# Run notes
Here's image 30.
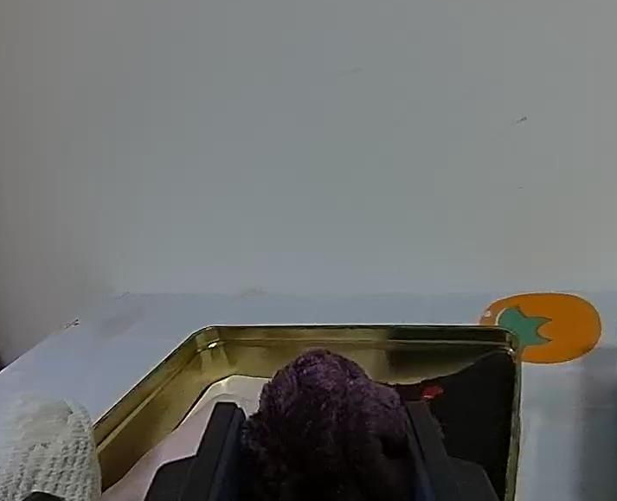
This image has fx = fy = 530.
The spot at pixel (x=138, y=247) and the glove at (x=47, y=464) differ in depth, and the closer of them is the glove at (x=47, y=464).
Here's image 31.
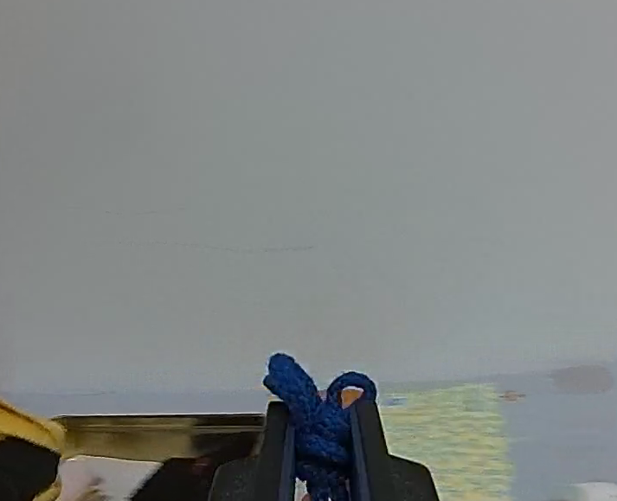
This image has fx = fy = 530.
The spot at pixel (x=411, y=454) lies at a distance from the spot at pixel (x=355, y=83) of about 292 mm.
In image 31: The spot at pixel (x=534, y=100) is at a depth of 388 mm.
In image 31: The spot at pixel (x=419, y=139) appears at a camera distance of 419 mm.
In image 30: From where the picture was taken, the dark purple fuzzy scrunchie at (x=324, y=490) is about 99 mm away.
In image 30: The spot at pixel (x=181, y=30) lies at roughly 430 mm from the camera.
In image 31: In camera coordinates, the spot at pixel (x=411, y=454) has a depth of 261 mm.
